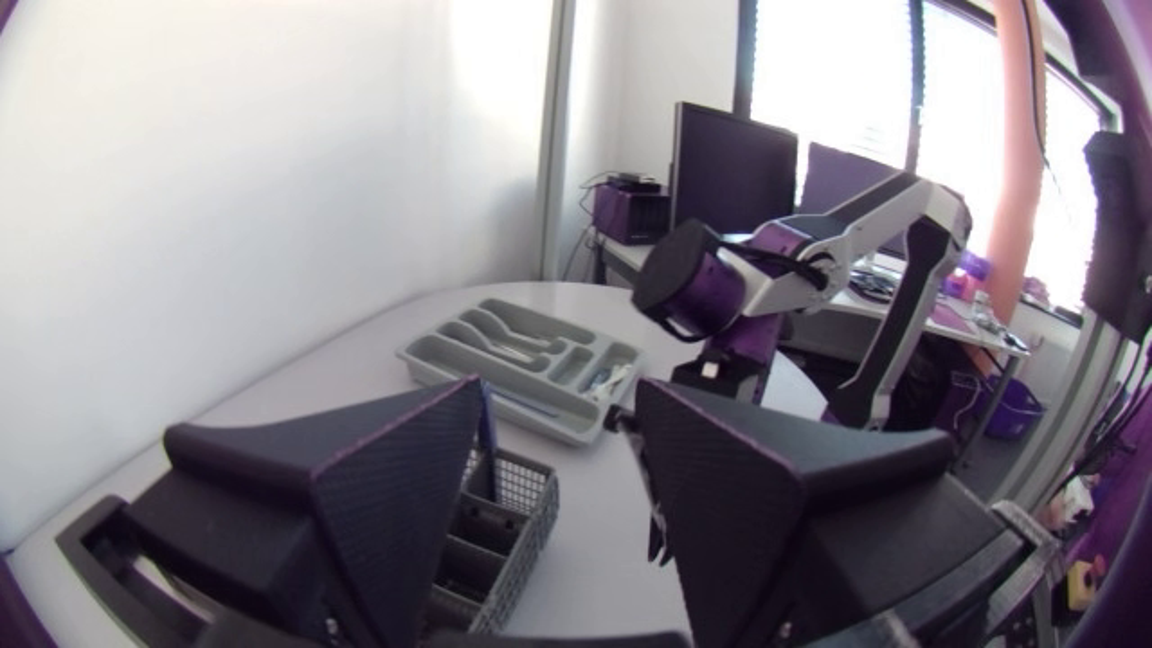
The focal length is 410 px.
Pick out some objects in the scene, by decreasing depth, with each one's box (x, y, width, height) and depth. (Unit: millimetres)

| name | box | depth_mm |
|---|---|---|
| black computer monitor | [797, 142, 110, 117] | 1422 |
| black computer monitor | [671, 103, 126, 131] | 1345 |
| gray cutlery tray | [398, 299, 245, 146] | 697 |
| gray wire basket | [423, 450, 135, 189] | 348 |

